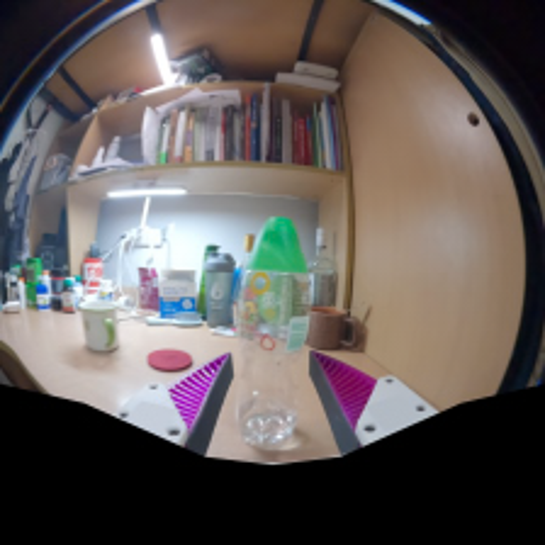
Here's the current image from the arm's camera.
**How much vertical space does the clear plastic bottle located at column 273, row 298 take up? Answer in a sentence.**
It stands 21.8 cm high.

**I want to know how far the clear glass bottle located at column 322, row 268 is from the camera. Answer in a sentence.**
I'd say 61.6 cm.

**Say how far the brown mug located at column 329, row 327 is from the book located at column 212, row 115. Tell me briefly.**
72.0 cm or so.

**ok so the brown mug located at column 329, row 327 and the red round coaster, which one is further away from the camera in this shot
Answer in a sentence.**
I'd go with the brown mug.

